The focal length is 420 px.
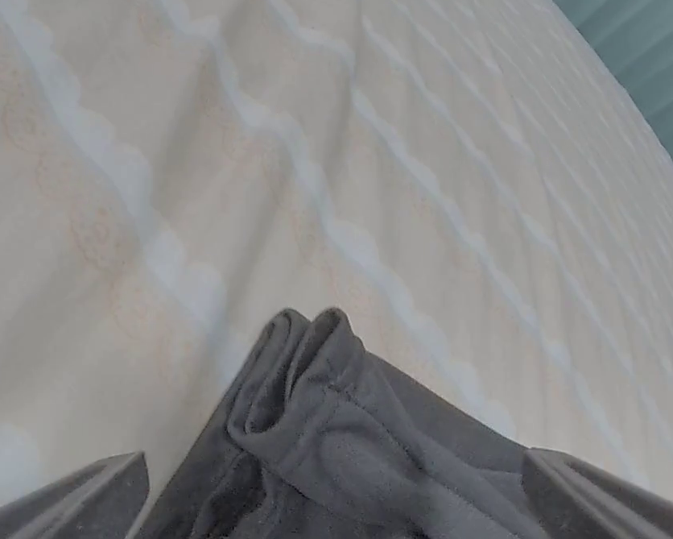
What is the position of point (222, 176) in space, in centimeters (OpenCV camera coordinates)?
(-4.7, -3.8, 16.5)

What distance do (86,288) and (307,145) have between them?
0.390 ft

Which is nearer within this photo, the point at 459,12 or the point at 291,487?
the point at 291,487

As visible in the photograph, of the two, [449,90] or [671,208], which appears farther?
[671,208]

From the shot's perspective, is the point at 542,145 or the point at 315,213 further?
the point at 542,145

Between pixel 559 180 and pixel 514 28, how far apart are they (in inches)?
12.30

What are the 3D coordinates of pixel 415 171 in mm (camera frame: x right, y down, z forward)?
(47, -58, 240)

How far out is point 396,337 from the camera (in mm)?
184

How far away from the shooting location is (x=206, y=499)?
114mm

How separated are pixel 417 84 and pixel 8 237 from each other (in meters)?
0.270

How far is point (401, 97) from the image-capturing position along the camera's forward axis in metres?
0.265

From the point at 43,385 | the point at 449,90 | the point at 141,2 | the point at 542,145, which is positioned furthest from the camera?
the point at 542,145

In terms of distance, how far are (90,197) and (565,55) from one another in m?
0.822

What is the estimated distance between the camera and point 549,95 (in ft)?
1.532

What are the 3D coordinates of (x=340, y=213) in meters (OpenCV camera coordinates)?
(0.002, -0.026, 0.194)

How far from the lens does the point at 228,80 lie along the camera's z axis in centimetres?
18.6

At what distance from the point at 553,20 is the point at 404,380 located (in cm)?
96.2

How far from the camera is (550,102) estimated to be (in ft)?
1.489

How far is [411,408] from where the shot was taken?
153 mm

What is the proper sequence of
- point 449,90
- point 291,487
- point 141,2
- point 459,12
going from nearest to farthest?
point 291,487 → point 141,2 → point 449,90 → point 459,12

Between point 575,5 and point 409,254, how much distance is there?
1534 millimetres

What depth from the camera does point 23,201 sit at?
117 mm

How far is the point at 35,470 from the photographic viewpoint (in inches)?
3.68
